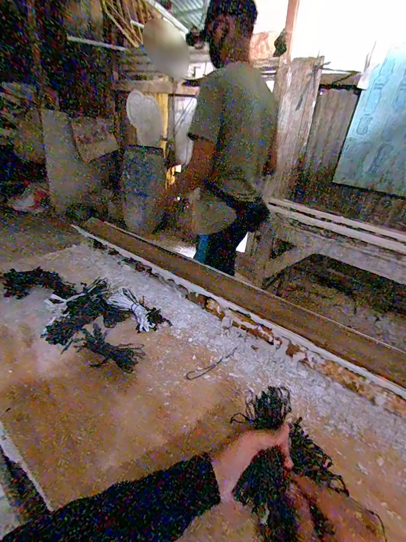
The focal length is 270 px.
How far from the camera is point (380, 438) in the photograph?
45.5cm

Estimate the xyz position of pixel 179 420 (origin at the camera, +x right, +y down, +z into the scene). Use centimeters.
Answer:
(-3.9, 24.7, 44.6)

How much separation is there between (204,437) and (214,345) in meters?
0.201

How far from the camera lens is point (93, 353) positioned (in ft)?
1.747

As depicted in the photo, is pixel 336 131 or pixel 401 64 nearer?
pixel 401 64

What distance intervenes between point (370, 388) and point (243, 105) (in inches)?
44.68

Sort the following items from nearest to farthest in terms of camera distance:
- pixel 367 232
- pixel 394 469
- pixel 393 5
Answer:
pixel 394 469 → pixel 367 232 → pixel 393 5

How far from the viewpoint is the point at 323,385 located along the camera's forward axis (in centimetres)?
53.7

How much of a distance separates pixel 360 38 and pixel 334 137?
576 millimetres

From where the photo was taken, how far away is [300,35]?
1982 millimetres

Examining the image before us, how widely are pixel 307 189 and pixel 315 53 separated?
0.946 metres

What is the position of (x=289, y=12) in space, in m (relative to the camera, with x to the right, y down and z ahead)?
(0.627, -1.862, 1.937)

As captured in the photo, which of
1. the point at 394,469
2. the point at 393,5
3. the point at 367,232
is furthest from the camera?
the point at 393,5

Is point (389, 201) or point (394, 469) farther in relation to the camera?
point (389, 201)

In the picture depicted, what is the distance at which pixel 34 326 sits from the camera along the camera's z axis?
1.835ft

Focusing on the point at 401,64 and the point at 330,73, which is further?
the point at 330,73

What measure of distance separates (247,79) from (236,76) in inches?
1.92

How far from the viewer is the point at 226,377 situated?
1.745 feet

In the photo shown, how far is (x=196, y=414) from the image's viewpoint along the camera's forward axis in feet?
1.501

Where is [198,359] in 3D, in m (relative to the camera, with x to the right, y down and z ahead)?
(-0.009, 0.183, 0.558)

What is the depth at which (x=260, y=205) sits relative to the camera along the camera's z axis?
1.353 m

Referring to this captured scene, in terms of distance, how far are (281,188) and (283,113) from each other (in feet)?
1.799

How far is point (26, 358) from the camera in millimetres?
516
